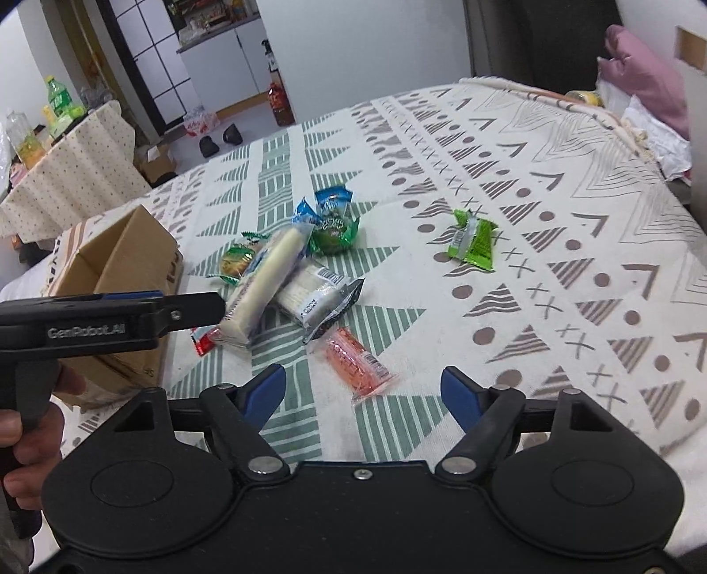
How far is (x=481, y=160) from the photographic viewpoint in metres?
0.381

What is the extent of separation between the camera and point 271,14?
1.026 metres

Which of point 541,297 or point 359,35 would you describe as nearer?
point 541,297

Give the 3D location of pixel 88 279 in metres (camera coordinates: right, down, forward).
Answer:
(-0.390, -0.016, 0.348)

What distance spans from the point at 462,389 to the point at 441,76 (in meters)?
1.742

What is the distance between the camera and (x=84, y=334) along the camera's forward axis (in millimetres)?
101

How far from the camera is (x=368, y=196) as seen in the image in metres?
0.390

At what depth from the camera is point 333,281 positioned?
0.883ft

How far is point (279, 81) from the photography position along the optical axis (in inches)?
66.38

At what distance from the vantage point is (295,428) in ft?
0.743

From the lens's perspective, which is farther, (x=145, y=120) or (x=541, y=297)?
(x=145, y=120)

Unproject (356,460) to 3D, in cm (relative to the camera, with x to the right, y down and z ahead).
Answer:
(-0.4, 11.4, 20.1)

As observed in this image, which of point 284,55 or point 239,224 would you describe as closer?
point 239,224

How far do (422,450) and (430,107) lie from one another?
53.1cm

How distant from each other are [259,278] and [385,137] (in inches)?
13.07

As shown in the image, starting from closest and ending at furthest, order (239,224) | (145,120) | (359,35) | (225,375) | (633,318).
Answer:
1. (633,318)
2. (225,375)
3. (239,224)
4. (359,35)
5. (145,120)

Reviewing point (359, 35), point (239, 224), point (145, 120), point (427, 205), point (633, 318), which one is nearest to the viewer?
point (633, 318)

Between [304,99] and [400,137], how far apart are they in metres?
1.216

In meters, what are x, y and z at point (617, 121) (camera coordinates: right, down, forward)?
(0.366, -0.242, 0.318)

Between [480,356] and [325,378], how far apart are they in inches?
4.63

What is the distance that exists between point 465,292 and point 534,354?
8.2cm

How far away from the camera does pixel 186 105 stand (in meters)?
2.580

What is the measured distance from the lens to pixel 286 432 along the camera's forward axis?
22.6cm
